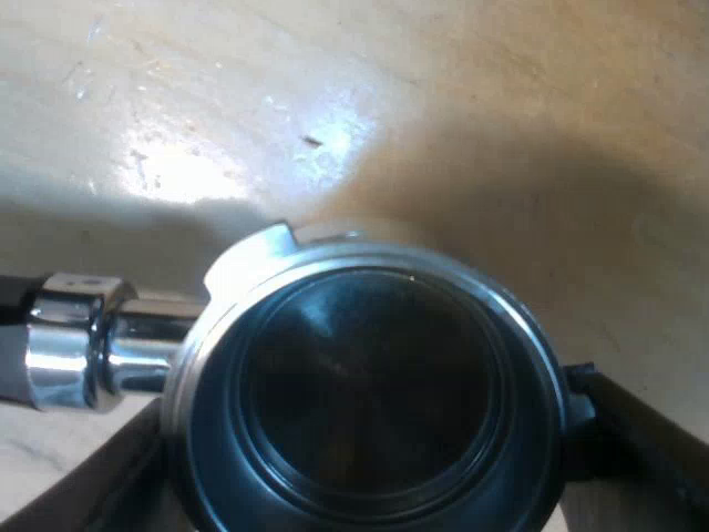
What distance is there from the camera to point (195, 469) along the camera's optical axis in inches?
3.81

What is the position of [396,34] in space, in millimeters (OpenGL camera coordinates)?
(7, 53, -147)

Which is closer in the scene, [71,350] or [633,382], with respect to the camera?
[71,350]

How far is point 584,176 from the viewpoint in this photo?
0.496 ft

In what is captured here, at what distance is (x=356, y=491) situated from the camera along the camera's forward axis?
4.76 inches

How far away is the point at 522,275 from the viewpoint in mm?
159

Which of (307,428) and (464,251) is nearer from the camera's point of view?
(307,428)

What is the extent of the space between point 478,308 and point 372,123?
0.067 meters

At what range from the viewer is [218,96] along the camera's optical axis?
15.5 centimetres

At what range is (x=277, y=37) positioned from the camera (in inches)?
5.89

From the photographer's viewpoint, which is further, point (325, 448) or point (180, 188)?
point (180, 188)

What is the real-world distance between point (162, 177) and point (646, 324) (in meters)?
0.119

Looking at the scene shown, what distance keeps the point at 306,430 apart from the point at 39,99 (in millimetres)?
102

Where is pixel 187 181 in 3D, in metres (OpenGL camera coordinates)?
(-0.042, 0.023, -0.161)

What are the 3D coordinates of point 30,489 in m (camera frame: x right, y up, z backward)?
(-0.094, -0.059, -0.191)

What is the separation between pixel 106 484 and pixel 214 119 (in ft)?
0.325

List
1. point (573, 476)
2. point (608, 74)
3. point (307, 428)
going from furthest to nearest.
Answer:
1. point (608, 74)
2. point (307, 428)
3. point (573, 476)

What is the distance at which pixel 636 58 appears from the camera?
0.143 meters

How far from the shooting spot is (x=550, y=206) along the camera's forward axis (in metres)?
0.154

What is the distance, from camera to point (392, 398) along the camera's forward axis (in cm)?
12.4

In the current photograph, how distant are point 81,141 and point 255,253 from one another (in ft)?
0.295

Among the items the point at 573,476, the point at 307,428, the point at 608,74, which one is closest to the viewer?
the point at 573,476

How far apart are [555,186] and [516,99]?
2.1 cm
